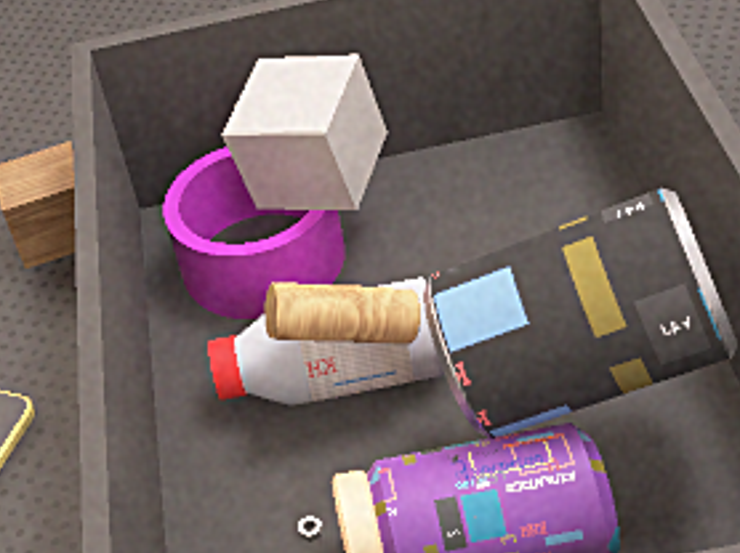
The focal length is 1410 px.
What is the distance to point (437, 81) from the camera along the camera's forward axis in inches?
31.77

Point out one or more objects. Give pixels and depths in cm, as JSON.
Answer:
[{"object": "cylinder", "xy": [342, 312], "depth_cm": 64.2}, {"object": "can", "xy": [576, 315], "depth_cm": 56.5}, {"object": "jar", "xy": [477, 519], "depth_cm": 57.7}]

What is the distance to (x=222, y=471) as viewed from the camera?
0.683 m

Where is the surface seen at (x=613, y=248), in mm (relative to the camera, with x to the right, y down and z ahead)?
(95, -11, 568)

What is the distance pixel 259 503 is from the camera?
667 millimetres

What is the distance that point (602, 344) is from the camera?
566 mm

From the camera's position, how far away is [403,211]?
2.631 ft

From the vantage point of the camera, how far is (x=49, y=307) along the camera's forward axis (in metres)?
0.786

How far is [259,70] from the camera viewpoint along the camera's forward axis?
73.6 centimetres

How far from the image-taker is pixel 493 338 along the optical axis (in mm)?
573

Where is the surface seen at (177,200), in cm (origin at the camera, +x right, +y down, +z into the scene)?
(-10.5, -4.1, 75.9)
